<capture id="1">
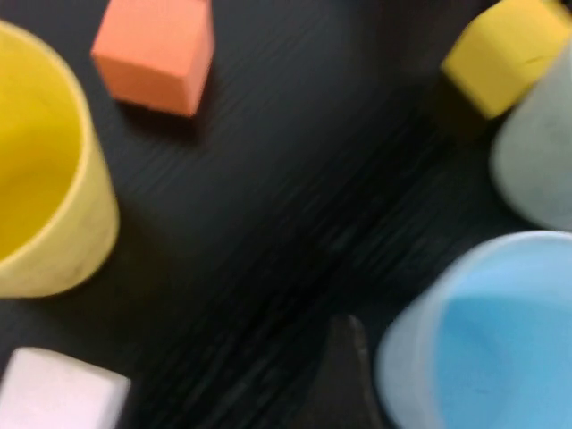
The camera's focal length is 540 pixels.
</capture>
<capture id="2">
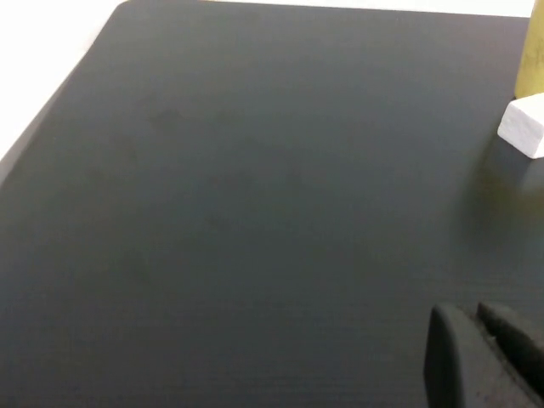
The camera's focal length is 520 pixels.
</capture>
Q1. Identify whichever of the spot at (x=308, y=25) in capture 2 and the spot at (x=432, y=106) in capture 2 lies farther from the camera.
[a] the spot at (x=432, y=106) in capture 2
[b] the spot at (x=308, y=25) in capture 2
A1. b

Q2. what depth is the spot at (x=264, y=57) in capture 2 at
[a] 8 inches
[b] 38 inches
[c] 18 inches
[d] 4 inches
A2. c

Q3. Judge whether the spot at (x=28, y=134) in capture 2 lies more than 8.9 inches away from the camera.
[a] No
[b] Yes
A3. b

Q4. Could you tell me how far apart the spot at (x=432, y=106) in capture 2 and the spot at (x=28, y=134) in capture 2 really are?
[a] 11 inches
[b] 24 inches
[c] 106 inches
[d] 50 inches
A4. a

